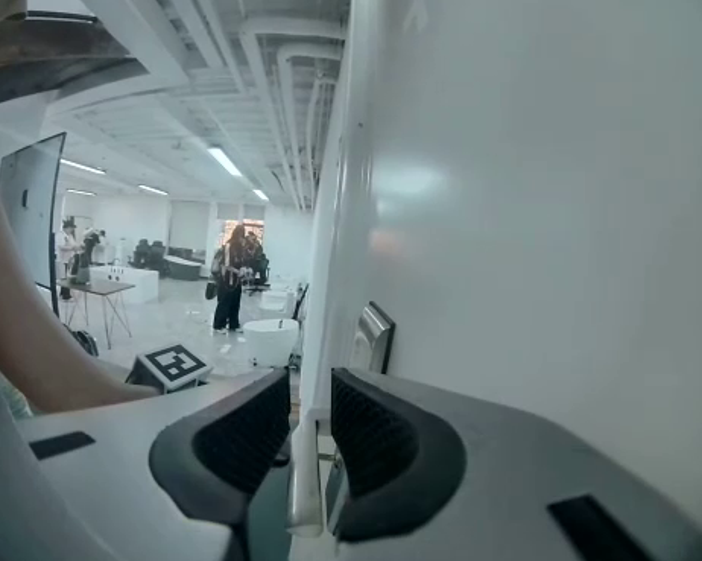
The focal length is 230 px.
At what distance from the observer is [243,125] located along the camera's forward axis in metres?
2.038

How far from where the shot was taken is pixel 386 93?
224 millimetres

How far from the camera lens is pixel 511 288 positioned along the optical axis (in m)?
0.081

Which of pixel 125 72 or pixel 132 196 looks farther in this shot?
pixel 132 196

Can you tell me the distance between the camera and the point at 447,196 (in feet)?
0.412

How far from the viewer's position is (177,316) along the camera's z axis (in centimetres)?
316.0

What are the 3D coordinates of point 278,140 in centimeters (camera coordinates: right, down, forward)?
(-67.8, -137.9, 193.5)

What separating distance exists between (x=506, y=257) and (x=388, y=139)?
0.202 metres

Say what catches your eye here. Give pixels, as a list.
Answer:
- pale handle lever (306,478)

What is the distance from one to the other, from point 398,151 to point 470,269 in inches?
5.79

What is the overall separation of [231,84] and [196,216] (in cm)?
326.3

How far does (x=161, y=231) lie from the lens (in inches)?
135.86

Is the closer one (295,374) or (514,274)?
(514,274)

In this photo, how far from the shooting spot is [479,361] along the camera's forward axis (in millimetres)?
94

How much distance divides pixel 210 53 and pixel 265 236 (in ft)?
11.822

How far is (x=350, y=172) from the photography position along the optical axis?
339 mm

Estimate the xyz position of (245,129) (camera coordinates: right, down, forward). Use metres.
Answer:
(-1.182, -1.748, 2.139)

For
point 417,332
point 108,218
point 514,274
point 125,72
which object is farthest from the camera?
point 108,218
